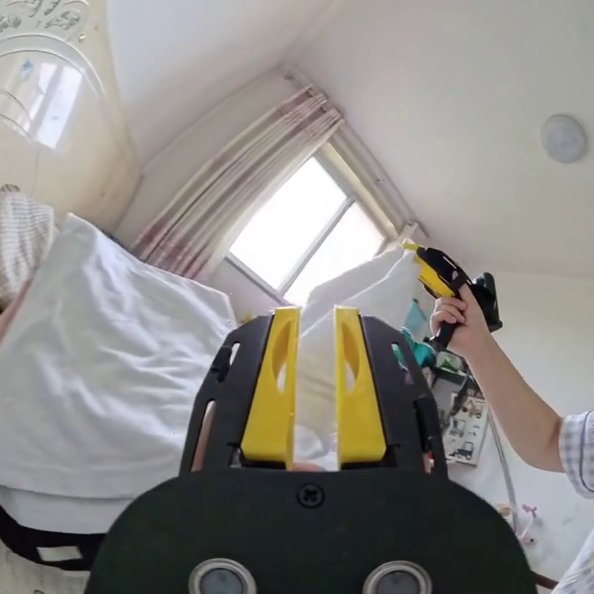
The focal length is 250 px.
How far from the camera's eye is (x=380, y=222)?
357.3cm

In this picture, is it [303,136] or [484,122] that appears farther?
[303,136]

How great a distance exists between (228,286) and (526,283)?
163.87 inches

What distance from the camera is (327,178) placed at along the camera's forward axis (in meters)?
3.171

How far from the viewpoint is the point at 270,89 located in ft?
7.737

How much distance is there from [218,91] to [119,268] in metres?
2.761

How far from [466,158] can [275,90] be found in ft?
7.704

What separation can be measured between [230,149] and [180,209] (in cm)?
82.6

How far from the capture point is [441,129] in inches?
75.20

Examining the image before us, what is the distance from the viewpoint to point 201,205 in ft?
7.273

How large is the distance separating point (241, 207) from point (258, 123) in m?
1.016

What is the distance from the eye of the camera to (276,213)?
2.901 m

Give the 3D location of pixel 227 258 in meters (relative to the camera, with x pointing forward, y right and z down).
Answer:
(2.525, -0.733, -0.408)

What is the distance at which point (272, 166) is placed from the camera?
8.042ft

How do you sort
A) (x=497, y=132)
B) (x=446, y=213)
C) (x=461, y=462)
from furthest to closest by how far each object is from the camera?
(x=446, y=213) → (x=461, y=462) → (x=497, y=132)

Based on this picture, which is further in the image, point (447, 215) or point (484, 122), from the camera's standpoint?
point (447, 215)

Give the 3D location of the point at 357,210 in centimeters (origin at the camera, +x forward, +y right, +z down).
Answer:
(347.8, 88.2, -129.1)

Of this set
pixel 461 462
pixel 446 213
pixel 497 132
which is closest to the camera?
pixel 497 132

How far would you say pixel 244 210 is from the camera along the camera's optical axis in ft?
7.801

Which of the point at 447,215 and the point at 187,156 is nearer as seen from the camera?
the point at 187,156

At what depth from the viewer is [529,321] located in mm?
2425

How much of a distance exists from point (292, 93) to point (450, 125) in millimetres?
1914

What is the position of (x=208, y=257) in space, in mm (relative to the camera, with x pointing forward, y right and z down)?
(2294, -853, -384)
